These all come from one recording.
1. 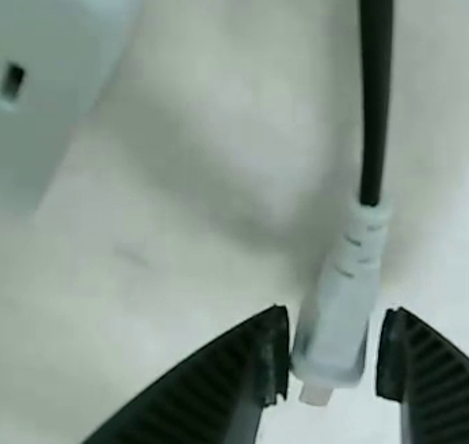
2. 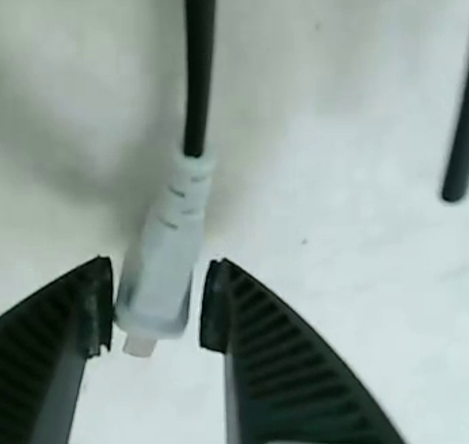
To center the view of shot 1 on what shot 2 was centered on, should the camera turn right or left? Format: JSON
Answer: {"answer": "right"}
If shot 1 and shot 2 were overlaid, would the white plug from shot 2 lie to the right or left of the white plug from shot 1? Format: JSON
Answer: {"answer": "left"}
